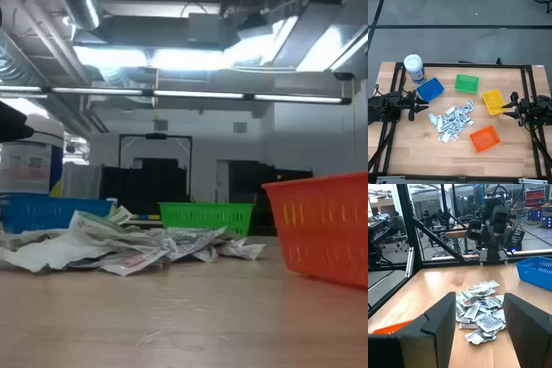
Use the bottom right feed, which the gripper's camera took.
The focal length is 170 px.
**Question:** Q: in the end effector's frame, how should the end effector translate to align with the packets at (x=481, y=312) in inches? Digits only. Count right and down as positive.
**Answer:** 1.2, 6.5

